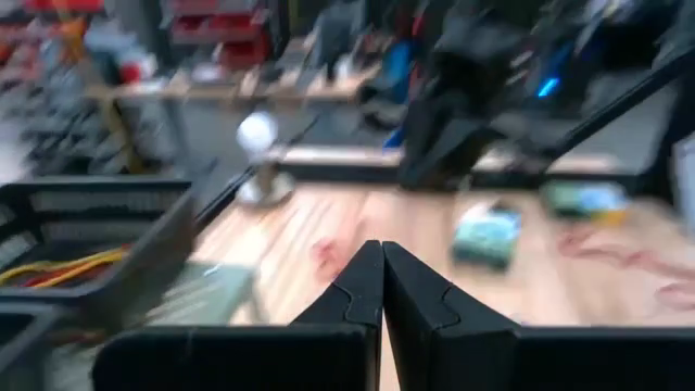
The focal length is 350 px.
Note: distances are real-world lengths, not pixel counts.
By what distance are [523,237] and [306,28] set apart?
4.355m

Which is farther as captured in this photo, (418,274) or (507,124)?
(507,124)

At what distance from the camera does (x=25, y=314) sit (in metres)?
0.141

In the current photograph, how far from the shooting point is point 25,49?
227.5 centimetres

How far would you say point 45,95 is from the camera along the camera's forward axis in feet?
7.765

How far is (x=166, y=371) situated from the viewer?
3.6cm

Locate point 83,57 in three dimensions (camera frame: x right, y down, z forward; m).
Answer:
(-1.589, -0.845, 2.069)

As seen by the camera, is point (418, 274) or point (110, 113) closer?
point (418, 274)

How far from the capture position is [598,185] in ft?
1.980

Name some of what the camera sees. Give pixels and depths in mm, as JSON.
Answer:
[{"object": "packet", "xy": [485, 232], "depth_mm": 475}]

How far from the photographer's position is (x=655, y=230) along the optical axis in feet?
1.650

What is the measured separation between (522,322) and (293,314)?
0.828 ft

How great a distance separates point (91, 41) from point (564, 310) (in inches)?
107.07

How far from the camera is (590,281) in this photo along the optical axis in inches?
16.56

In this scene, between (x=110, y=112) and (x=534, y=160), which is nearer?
(x=534, y=160)

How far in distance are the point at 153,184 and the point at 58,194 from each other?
79 mm

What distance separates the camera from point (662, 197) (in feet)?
1.862

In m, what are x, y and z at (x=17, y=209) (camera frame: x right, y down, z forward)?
(-0.245, 0.007, 0.257)
